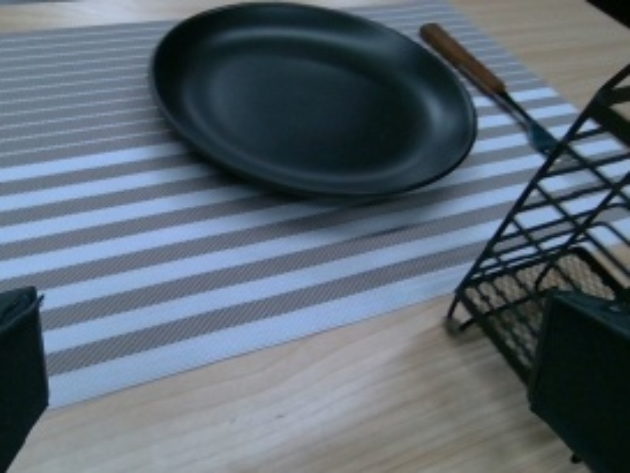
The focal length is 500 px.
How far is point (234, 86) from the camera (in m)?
0.339
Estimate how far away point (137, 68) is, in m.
0.356
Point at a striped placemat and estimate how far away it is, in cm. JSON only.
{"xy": [102, 231], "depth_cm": 26.0}
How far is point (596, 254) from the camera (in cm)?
28.6
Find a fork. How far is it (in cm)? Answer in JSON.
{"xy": [474, 70], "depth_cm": 38.9}
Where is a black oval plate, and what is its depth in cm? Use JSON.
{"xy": [308, 95], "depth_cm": 34.4}
